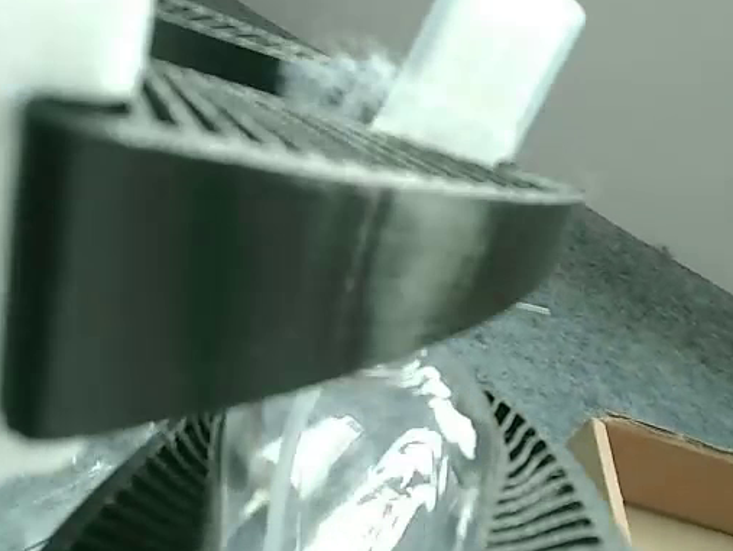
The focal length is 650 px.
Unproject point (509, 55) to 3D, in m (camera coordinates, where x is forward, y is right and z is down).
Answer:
(0.090, 0.020, -0.030)

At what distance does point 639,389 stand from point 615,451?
89mm

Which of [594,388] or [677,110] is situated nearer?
[594,388]

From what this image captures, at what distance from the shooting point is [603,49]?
16.22 inches

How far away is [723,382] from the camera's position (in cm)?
36.2

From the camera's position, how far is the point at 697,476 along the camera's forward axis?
0.260 metres

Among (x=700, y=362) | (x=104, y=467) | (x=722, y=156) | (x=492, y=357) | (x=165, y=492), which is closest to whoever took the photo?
(x=165, y=492)

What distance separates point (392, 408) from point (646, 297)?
34.4cm

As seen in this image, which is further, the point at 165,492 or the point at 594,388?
the point at 594,388

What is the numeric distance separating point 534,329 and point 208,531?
275mm

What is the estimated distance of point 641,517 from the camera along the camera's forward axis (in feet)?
0.881

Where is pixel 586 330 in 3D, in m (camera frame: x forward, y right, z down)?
(0.356, 0.118, 0.030)

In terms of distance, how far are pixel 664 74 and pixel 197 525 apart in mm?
404

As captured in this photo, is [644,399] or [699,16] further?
[699,16]

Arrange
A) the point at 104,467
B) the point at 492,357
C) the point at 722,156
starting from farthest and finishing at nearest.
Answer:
the point at 722,156 → the point at 492,357 → the point at 104,467

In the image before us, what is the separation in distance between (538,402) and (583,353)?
0.053 meters

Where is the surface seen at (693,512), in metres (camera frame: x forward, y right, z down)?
(0.272, 0.133, 0.097)

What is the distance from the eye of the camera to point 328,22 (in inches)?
19.72

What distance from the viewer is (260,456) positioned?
99 millimetres

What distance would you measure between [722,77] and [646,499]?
0.837ft

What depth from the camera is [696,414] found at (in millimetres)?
333

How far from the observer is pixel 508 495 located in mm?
94

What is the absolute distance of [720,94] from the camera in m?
0.390
